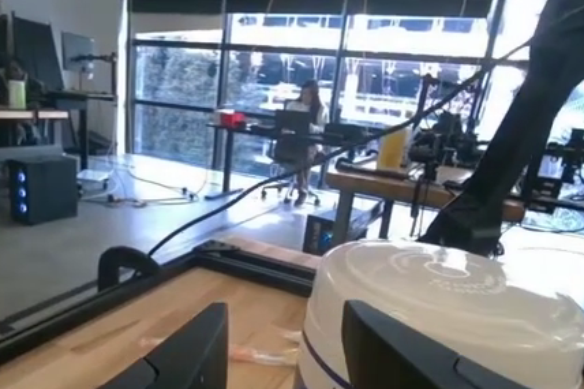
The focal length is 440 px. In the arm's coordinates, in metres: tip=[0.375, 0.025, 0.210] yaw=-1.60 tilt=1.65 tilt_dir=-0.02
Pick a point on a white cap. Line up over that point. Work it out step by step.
White cap: at (515, 325)
Where the gripper would land: below the image
Error right in the image ≈ 0.077 m
Error up in the image ≈ 0.030 m
Image right, in the arm's axes = (cos(yaw), sin(yaw)) = (cos(-1.60), sin(-1.60)) = (-0.029, -1.000)
Image up, in the arm's axes = (-sin(yaw), cos(yaw)) = (1.000, -0.029)
Move = error right × image right + error up × image up = 0.077 × (-0.029, -1.000) + 0.030 × (1.000, -0.029) = (0.028, -0.078) m
Goal = tip + move = (0.375, 0.025) + (0.028, -0.078) = (0.403, -0.053) m
Distance to move = √(0.028² + (-0.078)²) = 0.083 m
Lined up to begin with (within 0.02 m)? 0.083 ≥ 0.02, so no
